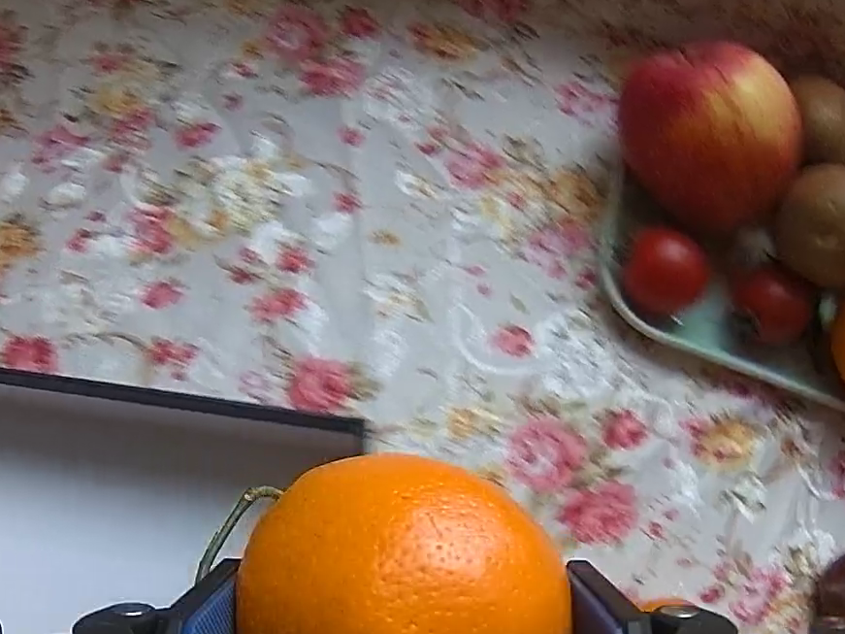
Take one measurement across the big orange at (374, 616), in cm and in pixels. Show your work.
Actual span: about 5.7 cm
Endpoints: (237, 616), (570, 616)
Span in pixels = 570 - 237 = 333 px
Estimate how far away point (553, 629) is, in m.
0.116
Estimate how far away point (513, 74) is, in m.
0.296
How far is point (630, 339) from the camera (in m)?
0.262
